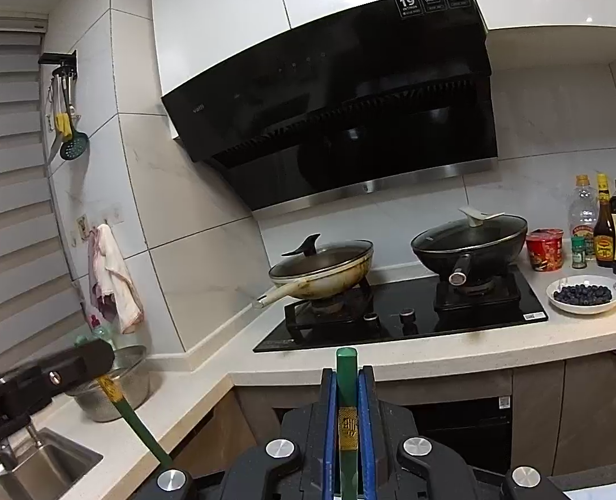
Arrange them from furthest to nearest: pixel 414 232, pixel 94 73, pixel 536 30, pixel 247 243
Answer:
pixel 247 243, pixel 414 232, pixel 94 73, pixel 536 30

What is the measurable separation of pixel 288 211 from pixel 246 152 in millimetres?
319

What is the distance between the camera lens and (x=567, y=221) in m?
0.96

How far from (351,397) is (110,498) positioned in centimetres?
64.4

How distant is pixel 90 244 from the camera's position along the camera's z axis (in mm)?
934

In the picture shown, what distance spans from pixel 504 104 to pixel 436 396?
0.94m

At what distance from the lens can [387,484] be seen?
0.06 m

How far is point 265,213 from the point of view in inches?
54.18

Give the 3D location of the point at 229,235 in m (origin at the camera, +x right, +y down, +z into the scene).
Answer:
(-0.274, -0.053, 1.216)

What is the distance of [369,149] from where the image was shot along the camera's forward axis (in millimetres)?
1058

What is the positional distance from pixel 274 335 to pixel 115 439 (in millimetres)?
543

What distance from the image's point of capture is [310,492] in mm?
61

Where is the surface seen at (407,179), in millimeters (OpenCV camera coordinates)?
(326, -242, 1127)

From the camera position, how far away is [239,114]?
93.2 centimetres

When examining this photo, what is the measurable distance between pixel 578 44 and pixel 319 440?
1.12 meters

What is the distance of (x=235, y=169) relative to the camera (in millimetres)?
1191

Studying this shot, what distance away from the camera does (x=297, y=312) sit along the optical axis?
1.09 metres

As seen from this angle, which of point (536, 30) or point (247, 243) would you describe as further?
point (247, 243)

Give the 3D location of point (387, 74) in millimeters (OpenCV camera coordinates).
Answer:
(182, -439, 773)

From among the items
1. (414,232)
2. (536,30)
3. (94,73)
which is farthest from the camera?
(414,232)

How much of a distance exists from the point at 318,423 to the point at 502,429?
2.555 feet

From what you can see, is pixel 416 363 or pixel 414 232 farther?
pixel 414 232

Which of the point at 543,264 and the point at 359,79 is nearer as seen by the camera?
the point at 359,79
